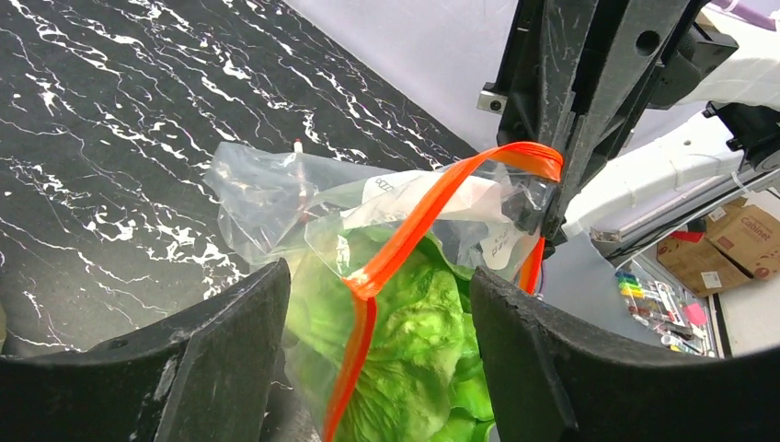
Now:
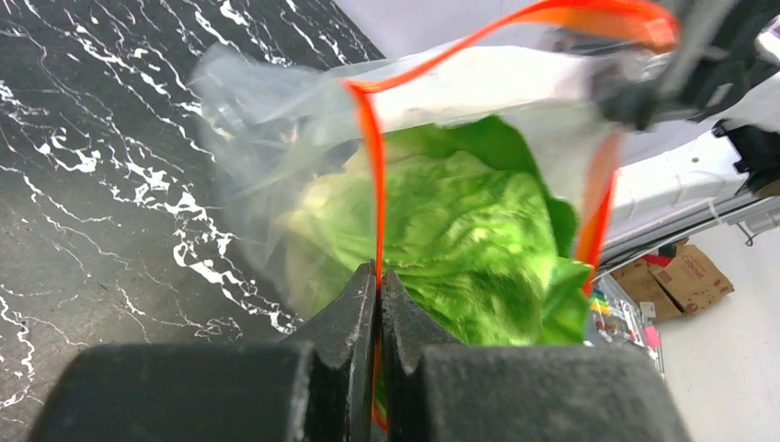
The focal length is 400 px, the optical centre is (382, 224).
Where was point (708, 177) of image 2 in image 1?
[703, 158]
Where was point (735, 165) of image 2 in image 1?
[728, 143]
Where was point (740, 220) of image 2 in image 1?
[767, 186]
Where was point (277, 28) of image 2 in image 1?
[276, 74]
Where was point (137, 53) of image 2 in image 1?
[156, 127]
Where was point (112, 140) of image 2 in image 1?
[143, 208]
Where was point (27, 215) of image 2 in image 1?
[84, 285]
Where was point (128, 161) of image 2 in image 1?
[158, 224]
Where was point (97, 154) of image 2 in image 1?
[132, 222]
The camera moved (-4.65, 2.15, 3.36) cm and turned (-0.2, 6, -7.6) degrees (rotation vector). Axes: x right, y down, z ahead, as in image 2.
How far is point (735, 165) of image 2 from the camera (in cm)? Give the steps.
Match in image 1: (728, 143)
Lens distortion: small
Without the rotation = (728, 143) rotated by (0.2, -6, 7.6) degrees = (668, 188)
Parallax in x = 668 − 735 = -67 px
Pixels from centre = 668 − 382 = 286 px
Depth = (focal length × move right − pixels from centre × move ahead) ÷ parallax = (400 × (-4.65) − 286 × 3.36) ÷ (-67) = (-1860 − 960.96) ÷ (-67) = -2820.96 ÷ (-67) = 42.1 cm
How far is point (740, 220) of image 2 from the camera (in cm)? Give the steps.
Match in image 1: (767, 186)
Lens distortion: small
Without the rotation = (767, 186) rotated by (0.2, -6, 7.6) degrees = (695, 232)
Parallax in x = 695 − 740 = -45 px
Pixels from centre = 695 − 382 = 313 px
Depth = (focal length × move right − pixels from centre × move ahead) ÷ parallax = (400 × (-4.65) − 313 × 3.36) ÷ (-45) = (-1860 − 1051.68) ÷ (-45) = -2911.68 ÷ (-45) = 64.7 cm
